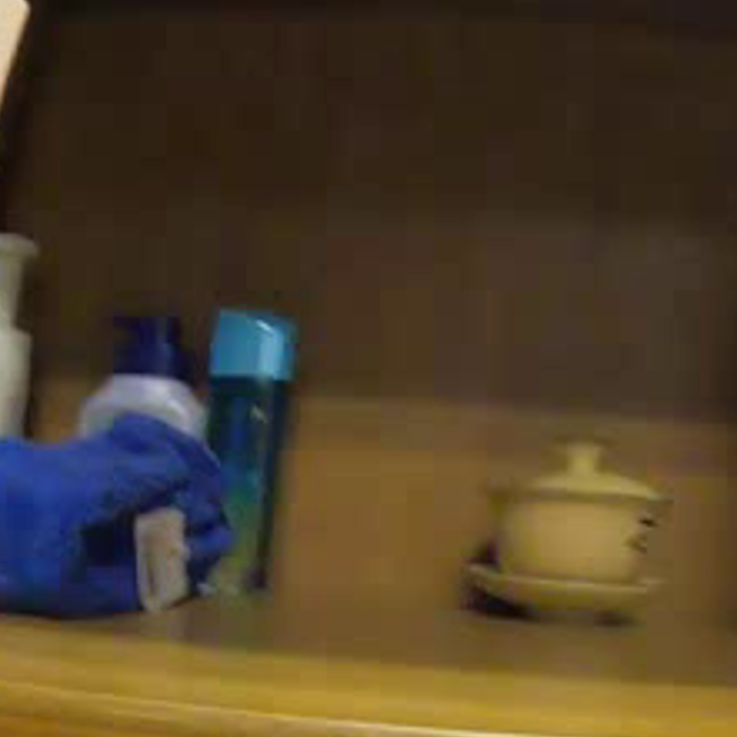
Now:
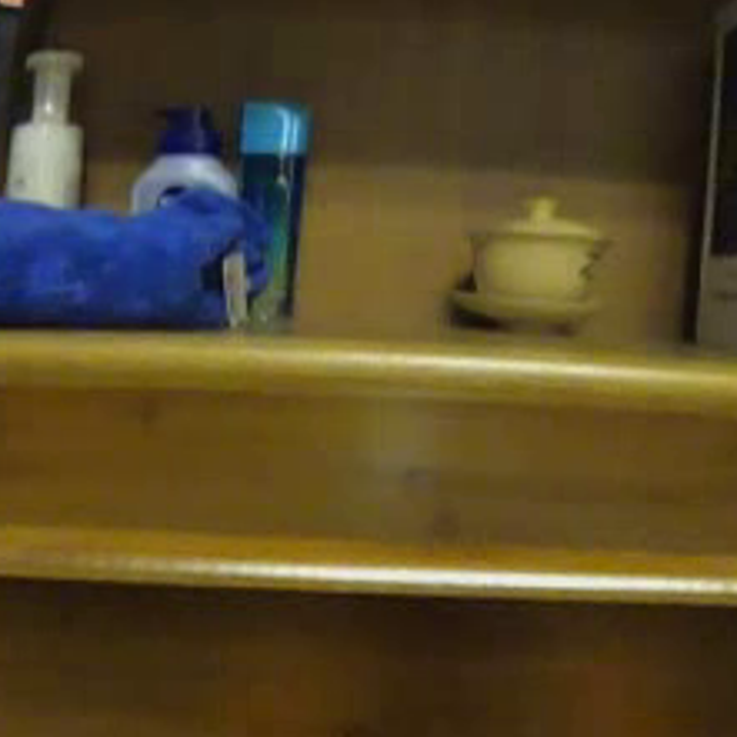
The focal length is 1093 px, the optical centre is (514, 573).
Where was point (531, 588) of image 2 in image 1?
moved
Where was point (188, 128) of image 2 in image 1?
[151, 341]
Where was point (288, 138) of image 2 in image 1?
[269, 359]
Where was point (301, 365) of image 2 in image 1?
[140, 721]
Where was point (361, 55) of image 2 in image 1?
[367, 256]
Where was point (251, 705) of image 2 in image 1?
moved
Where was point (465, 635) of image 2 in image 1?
moved
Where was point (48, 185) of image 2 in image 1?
out of view
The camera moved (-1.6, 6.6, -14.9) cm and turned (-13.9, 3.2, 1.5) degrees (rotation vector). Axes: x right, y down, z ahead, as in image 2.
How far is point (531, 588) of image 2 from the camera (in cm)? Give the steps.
In image 1: it moved, so can't triangulate
Depth ≈ 13.0 cm
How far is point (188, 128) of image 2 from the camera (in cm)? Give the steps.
In image 1: (151, 341)
Lens distortion: too large to triangulate
Depth ≈ 62.1 cm
